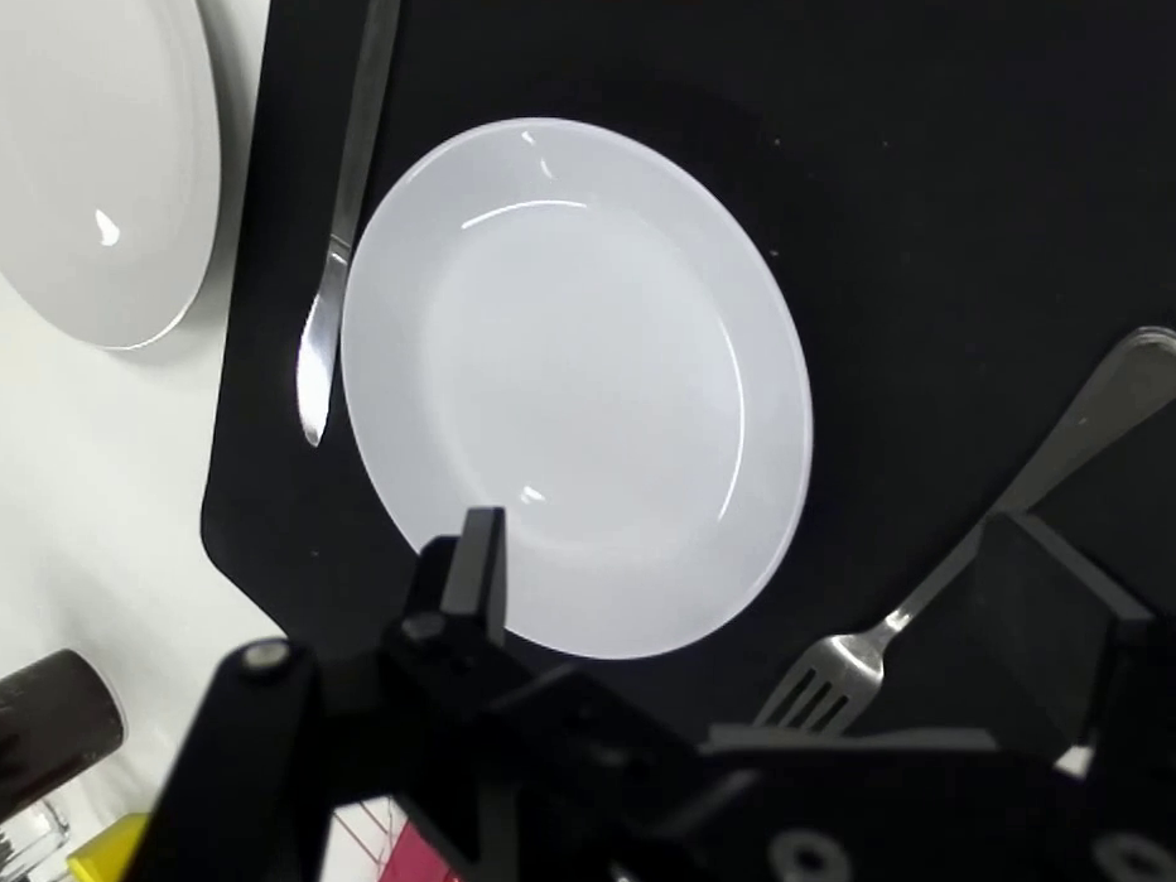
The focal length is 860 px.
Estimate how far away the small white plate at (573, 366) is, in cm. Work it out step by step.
Actual size ~ 18.6 cm
Opposite edges: (376, 210), (780, 557)
Size in pixels = sqrt((780 - 376)**2 + (557 - 210)**2) = 533 px
Depth = focal length * actual size / size in pixels = 860 * 18.6 / 533 = 30.0 cm
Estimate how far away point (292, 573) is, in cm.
44.6
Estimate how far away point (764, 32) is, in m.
0.240
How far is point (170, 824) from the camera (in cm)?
8.1
